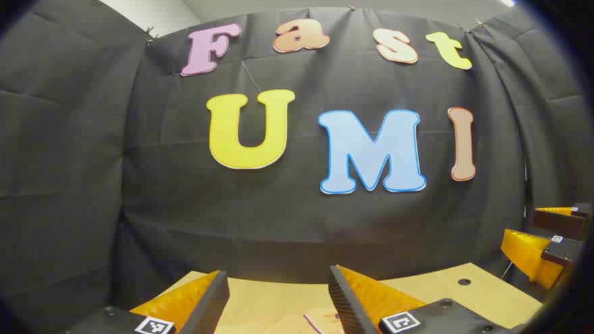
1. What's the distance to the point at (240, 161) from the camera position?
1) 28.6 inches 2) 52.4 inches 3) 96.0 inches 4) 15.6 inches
1)
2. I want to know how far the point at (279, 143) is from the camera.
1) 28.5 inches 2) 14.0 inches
1)
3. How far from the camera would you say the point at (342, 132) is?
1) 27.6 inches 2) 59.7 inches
1)
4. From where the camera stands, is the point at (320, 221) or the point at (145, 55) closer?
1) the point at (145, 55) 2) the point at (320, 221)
2)
